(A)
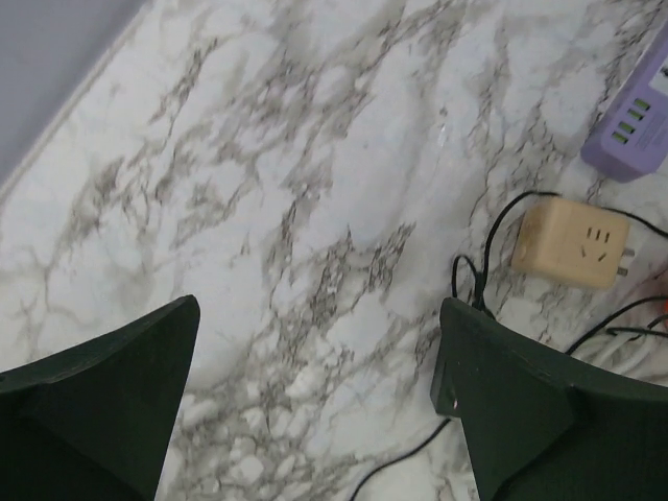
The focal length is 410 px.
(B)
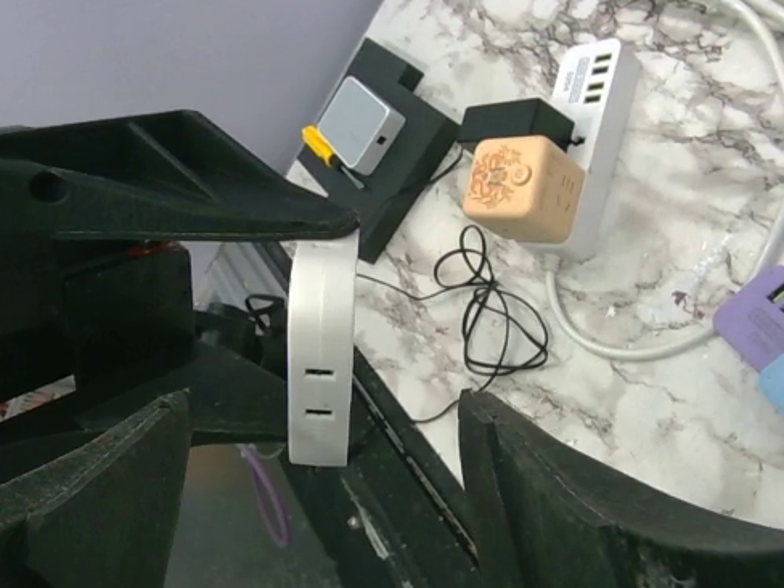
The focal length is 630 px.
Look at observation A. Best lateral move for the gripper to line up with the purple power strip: right.
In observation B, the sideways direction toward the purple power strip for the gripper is right.
